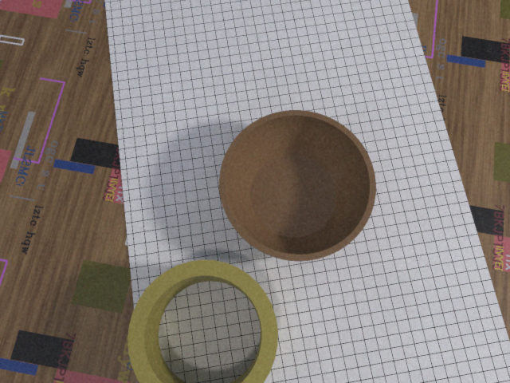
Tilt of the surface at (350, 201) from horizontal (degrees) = 54
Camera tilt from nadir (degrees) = 15
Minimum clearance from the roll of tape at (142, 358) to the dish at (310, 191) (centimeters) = 2
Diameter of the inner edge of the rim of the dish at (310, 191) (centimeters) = 11
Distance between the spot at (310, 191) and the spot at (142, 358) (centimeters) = 18
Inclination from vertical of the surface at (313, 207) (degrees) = 90
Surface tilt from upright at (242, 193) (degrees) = 40
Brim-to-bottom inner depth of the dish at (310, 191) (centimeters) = 4
